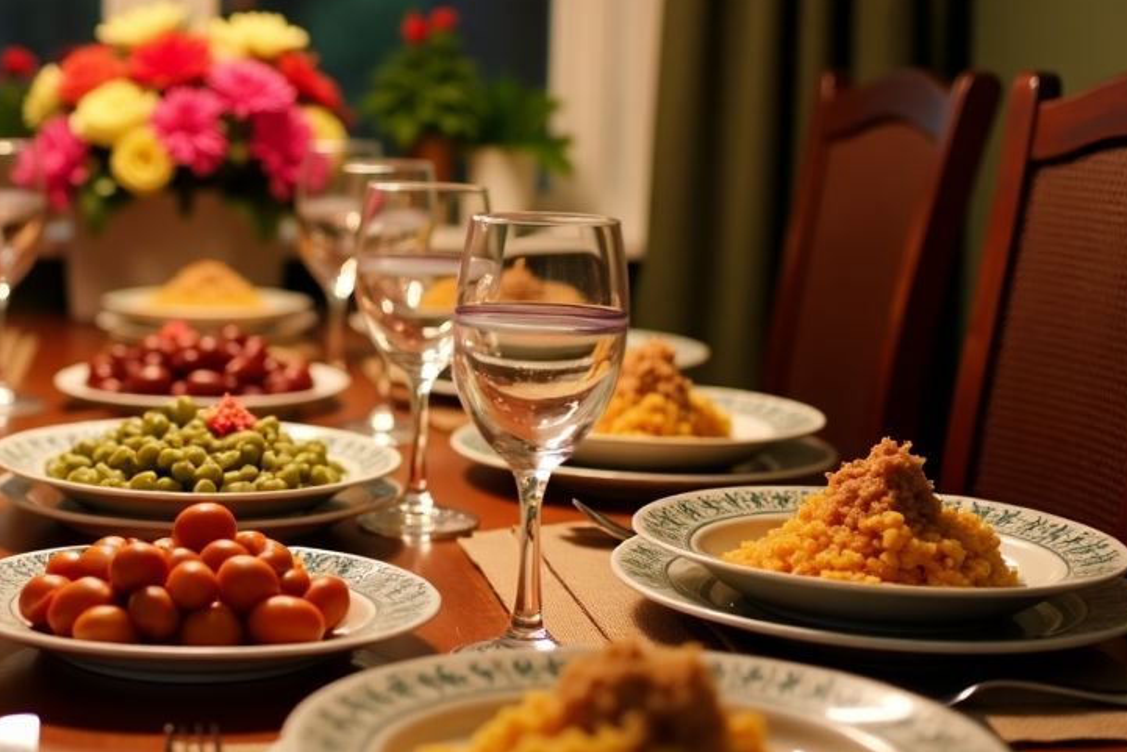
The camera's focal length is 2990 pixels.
Query: If you measured the wine glass seen at [536, 360] with a tape, what would you get along its longest side (cm)? Roughly is fine.
Result: 19 cm
Query: Teleop here, how wide is the wine glass seen at [536, 360] so I can set the jaws (cm)? Roughly is fine.
Result: 7 cm
Query: Let me check the distance from the wine glass seen at [536, 360] to the shallow serving bowl seen at [791, 699]. In cm, please. Roughly is fine.
Result: 19 cm
